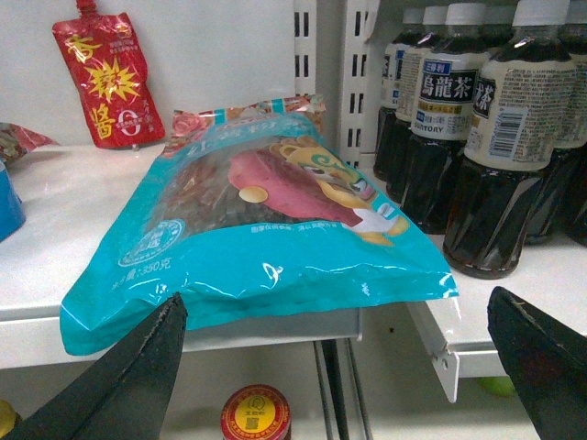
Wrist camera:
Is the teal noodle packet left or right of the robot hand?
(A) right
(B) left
B

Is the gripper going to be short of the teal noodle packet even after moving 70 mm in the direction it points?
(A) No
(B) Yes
B

